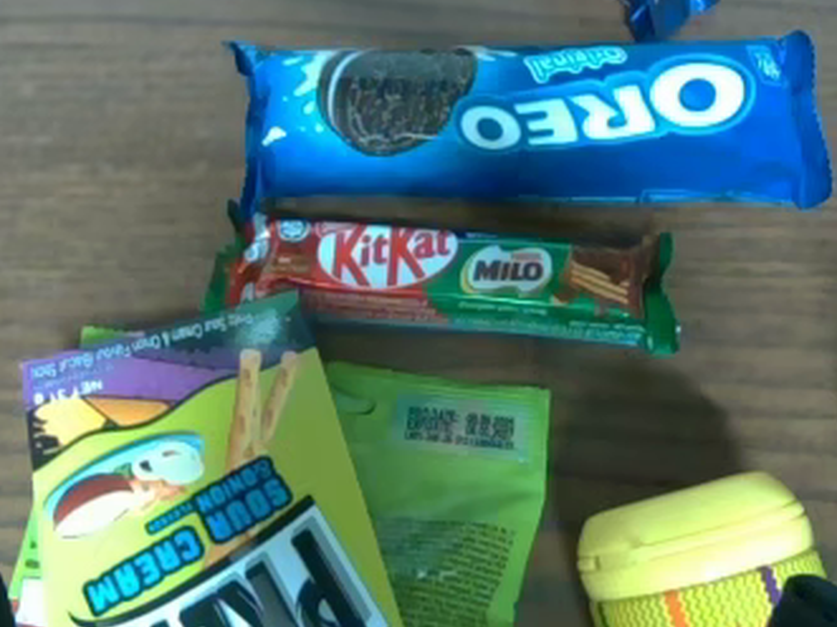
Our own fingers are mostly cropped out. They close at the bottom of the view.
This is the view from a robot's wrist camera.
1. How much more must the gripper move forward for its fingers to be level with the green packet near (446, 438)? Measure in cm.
13.3 centimetres.
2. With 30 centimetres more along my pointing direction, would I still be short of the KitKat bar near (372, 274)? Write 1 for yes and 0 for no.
0
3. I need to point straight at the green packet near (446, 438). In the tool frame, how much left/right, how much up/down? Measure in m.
0.019 metres right, then 0.063 metres down.
